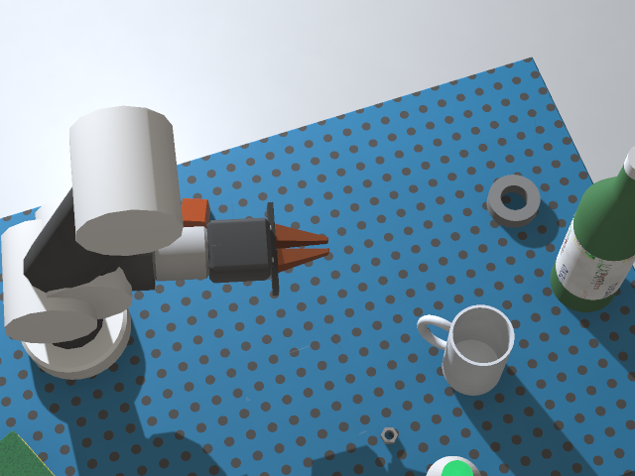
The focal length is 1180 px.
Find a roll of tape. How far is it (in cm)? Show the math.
Position in the image: (520, 188)
Edges: (505, 226), (521, 176)
Size in the image = √((521 − 505)² + (226 − 176)²) = 52 px
Actual size ≈ 6.4 cm
Distance from the camera = focal length × actual size / size in the image = 1180 × 6.4 / 52 = 145.2 cm
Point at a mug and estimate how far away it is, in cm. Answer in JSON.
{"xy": [476, 343], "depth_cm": 131.0}
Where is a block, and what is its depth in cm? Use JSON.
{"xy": [195, 212], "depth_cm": 135.4}
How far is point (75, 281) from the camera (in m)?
1.118
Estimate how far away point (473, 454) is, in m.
1.263
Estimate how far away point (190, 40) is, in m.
2.425
